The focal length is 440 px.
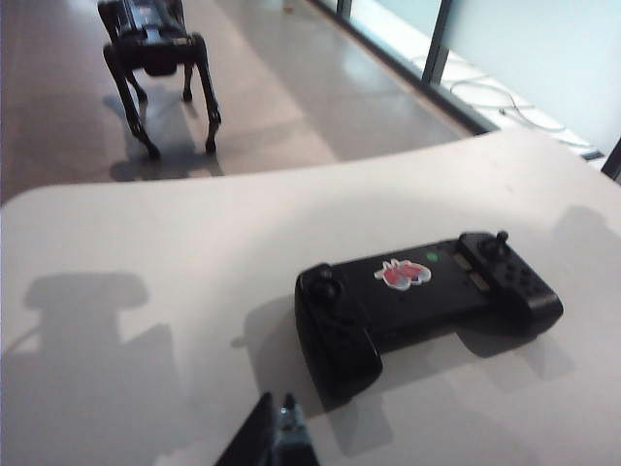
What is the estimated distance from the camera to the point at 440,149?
2.075 feet

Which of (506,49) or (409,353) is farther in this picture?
(506,49)

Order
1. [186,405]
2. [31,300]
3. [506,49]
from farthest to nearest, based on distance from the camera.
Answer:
[506,49], [31,300], [186,405]

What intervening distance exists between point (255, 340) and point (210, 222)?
155mm

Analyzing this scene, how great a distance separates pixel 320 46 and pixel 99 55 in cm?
132.5

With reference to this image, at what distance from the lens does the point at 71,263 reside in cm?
40.6

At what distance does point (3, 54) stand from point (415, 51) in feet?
7.441

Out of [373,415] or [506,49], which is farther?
[506,49]

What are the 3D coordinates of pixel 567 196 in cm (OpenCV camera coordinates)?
(32.3, -4.9, 57.5)

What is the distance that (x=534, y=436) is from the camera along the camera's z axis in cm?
33.3

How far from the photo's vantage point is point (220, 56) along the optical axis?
2607 millimetres

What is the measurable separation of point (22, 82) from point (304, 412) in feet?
8.076

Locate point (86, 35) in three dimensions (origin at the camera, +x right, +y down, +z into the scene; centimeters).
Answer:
(-137.3, -117.8, 261.8)

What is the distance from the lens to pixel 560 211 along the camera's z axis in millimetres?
550

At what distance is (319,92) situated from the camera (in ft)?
7.809

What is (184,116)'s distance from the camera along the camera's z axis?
6.754 ft

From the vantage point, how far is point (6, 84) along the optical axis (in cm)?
209.5

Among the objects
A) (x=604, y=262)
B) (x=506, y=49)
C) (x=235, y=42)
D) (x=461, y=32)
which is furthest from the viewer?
(x=235, y=42)

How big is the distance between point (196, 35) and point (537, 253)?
4.794 ft

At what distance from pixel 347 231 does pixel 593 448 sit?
282mm

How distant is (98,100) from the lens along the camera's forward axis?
2.078 meters

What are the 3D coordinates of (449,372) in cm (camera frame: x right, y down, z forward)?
(10.8, 11.4, 36.6)

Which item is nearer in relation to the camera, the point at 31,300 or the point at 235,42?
the point at 31,300
